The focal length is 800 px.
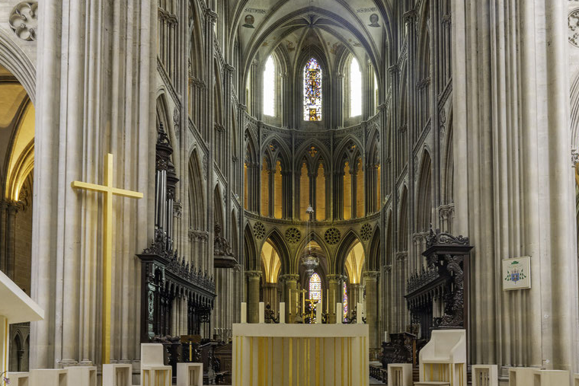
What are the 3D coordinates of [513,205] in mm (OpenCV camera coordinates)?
(4333, 237, 15503)

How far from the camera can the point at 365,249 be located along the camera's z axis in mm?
44220

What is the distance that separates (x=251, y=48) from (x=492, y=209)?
2772 centimetres

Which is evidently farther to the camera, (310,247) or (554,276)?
(310,247)

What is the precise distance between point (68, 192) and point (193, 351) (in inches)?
262

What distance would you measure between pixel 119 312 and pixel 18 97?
958cm

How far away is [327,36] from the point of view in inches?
1833

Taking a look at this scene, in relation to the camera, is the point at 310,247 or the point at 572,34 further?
the point at 310,247

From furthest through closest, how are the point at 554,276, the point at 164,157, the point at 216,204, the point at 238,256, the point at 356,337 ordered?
the point at 238,256, the point at 216,204, the point at 164,157, the point at 554,276, the point at 356,337

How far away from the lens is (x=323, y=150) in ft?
153

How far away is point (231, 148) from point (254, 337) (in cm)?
2890

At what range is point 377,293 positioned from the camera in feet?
144

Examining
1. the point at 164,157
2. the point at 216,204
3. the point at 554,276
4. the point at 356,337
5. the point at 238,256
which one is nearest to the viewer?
the point at 356,337

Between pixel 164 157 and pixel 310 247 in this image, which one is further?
pixel 310 247

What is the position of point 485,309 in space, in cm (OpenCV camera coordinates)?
(396, 235, 1610)

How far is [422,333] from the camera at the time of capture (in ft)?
82.3

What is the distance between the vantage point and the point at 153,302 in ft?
59.7

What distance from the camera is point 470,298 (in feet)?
54.4

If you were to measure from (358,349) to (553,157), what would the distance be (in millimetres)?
7381

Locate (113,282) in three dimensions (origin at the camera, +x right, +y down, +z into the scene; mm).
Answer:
(-3683, 1869, 16729)

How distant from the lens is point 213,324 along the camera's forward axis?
3347cm

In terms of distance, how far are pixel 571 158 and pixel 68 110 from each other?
9.93 m

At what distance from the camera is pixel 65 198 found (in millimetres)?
15363
